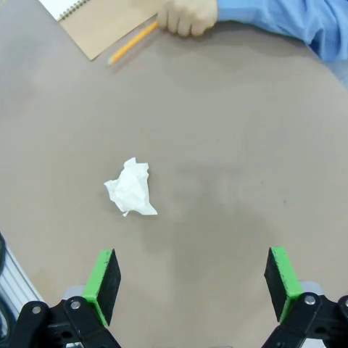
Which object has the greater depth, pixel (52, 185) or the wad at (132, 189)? pixel (52, 185)
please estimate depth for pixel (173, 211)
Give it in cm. 35.5
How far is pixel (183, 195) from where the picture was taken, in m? 0.356
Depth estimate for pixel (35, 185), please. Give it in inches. 15.1
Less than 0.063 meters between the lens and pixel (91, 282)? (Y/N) N.
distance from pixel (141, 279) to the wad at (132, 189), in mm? 130
